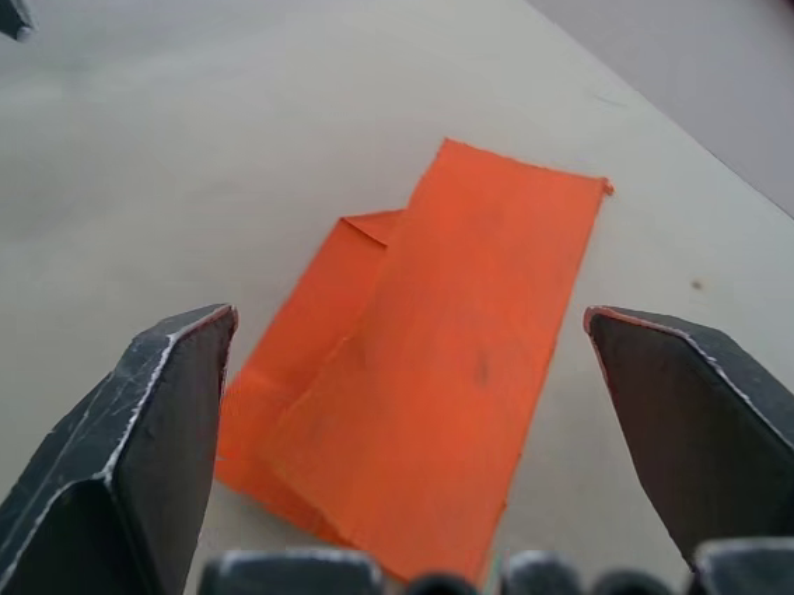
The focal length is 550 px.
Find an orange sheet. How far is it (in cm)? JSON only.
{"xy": [436, 307], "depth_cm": 13.5}
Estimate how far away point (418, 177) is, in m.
0.180
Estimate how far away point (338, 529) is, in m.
0.104
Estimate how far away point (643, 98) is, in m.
0.235
